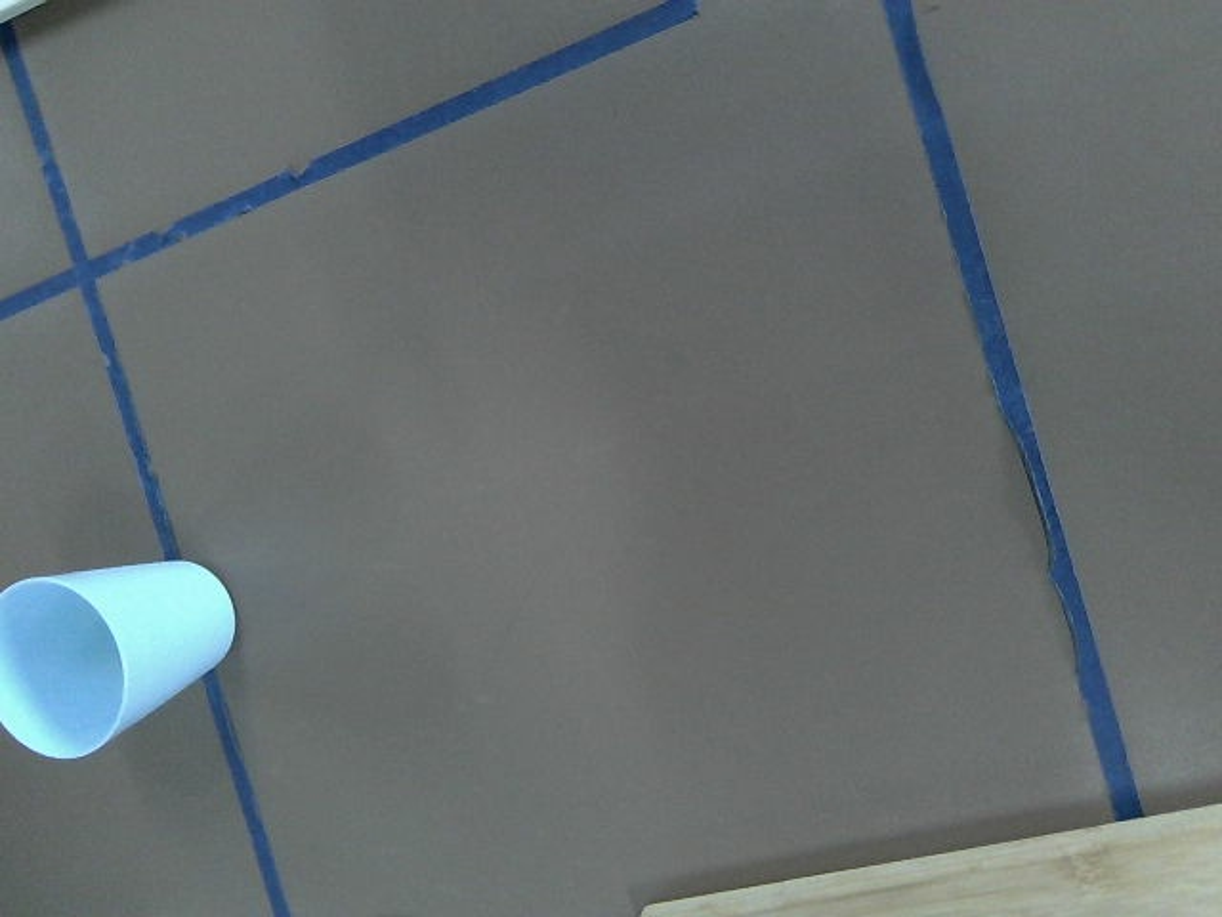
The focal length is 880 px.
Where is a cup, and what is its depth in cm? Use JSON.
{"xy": [96, 644], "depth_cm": 42.9}
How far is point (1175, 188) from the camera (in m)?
0.32
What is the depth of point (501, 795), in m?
0.41
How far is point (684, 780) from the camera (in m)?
0.39
